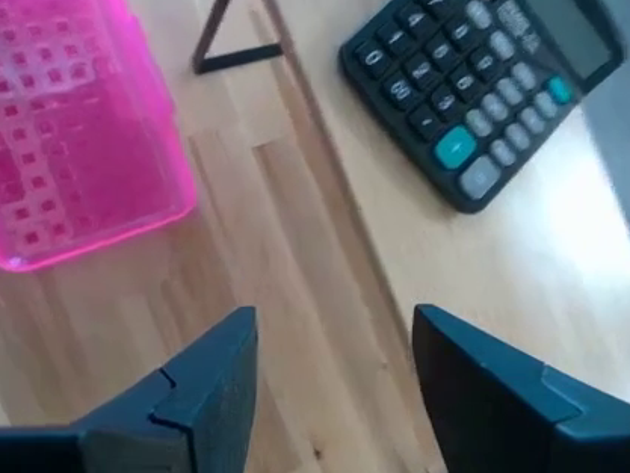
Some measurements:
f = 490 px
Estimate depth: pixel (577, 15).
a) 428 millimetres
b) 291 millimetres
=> b
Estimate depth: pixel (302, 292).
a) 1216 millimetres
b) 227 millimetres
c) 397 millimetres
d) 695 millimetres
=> c
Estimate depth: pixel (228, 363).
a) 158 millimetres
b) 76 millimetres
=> b
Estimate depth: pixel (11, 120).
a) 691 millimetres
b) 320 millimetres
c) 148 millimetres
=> b
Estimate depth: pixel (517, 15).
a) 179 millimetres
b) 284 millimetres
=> b
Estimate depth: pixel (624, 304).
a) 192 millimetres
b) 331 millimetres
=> b
